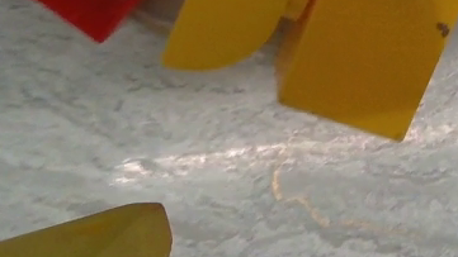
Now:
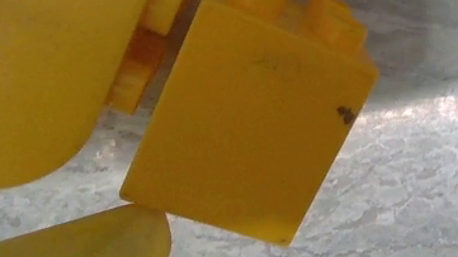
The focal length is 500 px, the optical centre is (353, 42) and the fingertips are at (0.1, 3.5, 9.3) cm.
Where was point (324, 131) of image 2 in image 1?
[427, 43]
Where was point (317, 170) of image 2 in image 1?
[422, 77]
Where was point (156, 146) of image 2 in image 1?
[308, 53]
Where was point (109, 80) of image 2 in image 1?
out of view
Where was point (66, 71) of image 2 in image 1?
out of view
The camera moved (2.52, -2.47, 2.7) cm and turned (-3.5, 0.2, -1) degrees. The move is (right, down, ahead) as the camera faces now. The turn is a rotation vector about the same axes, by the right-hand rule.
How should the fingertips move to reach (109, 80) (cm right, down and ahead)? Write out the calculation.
Same point in image 1: out of view, so can't triangulate
Depth by eye ≈ 7.7 cm
Right of the camera = (x - centre x) · depth / focal length = (109 - 353) · 7.7 / 500 = -3.8 cm
Down from the camera = (y - centre y) · depth / focal length = (80 - 42) · 7.7 / 500 = 0.6 cm
From the fingertips = (right, down, depth) - fingertips = (-3.8, 0.6, 7.7) - (0.1, 3.5, 9.3) = (-3.9, -2.9, -1.6) cm
Between the fingers? no
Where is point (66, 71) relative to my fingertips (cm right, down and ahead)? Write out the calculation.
Same point in image 1: out of view, so can't triangulate
Depth by eye ≈ 7.5 cm
Right of the camera = (x - centre x) · depth / focal length = (66 - 353) · 7.5 / 500 = -4.3 cm
Down from the camera = (y - centre y) · depth / focal length = (71 - 42) · 7.5 / 500 = 0.4 cm
From the fingertips = (right, down, depth) - fingertips = (-4.3, 0.4, 7.5) - (0.1, 3.5, 9.3) = (-4.4, -3.1, -1.8) cm
Between the fingers? no
